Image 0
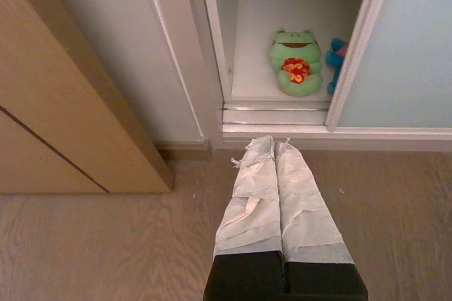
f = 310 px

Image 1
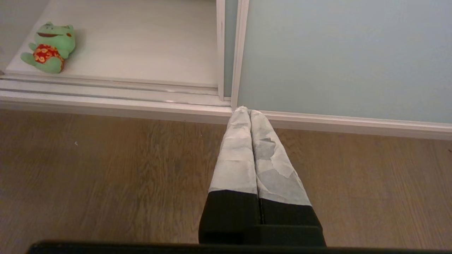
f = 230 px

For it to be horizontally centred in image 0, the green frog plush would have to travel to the left.
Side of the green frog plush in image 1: left.
